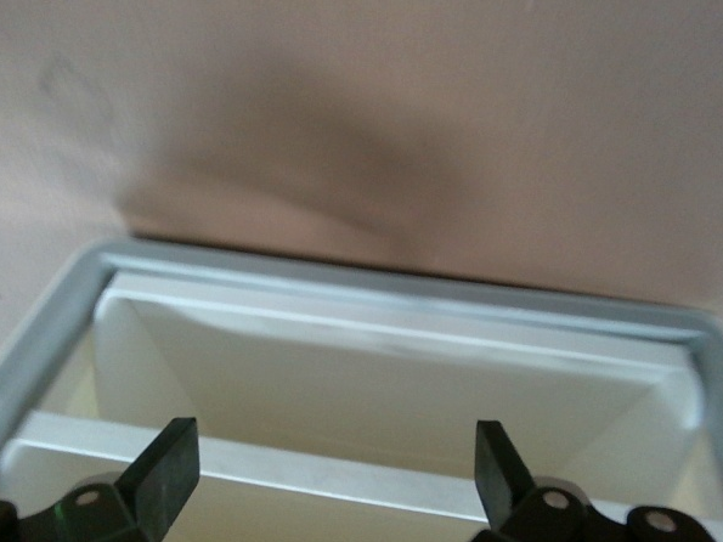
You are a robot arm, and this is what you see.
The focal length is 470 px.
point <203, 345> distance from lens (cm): 23.9
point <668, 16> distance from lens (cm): 11.5
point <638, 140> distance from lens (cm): 14.2
